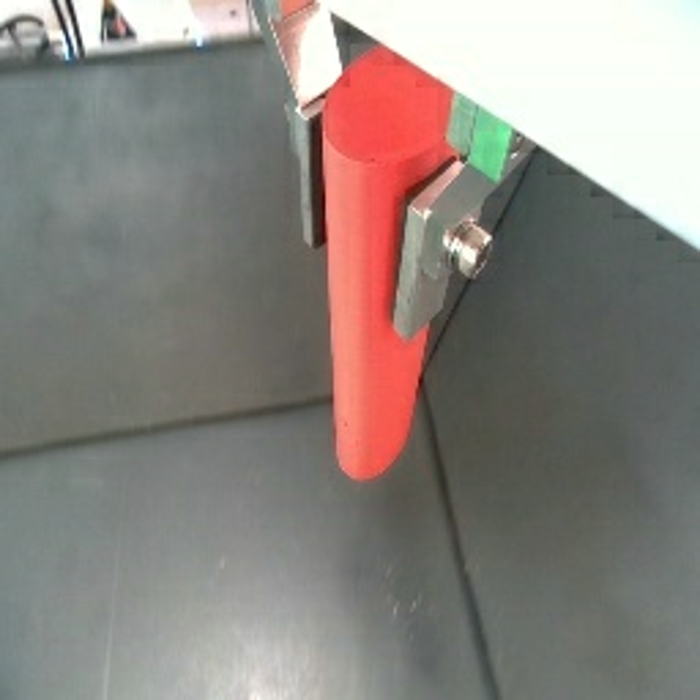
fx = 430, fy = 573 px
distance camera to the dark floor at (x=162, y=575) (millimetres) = 308
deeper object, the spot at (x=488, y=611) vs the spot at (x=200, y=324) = spot at (x=200, y=324)
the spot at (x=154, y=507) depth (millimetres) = 330
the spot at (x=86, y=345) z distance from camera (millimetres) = 334
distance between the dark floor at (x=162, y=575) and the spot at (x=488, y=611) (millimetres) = 229
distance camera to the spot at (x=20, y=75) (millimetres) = 299
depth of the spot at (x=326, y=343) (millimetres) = 355
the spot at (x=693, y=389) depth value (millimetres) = 231
